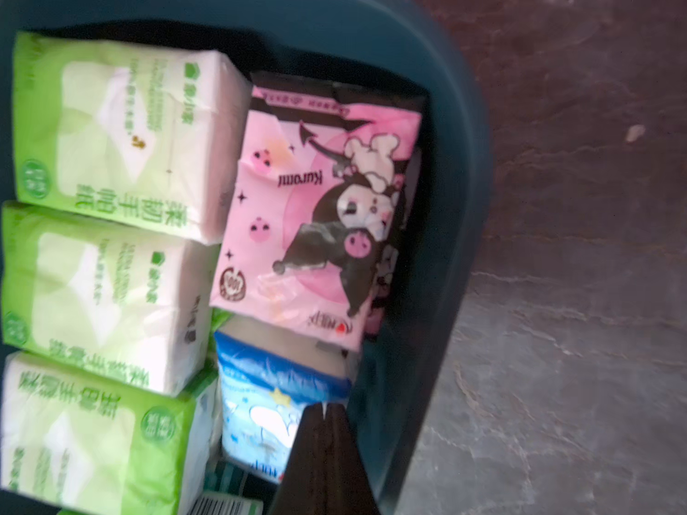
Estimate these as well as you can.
The breadth of the pink cartoon packet at pixel (x=329, y=135) is about 4.7cm.
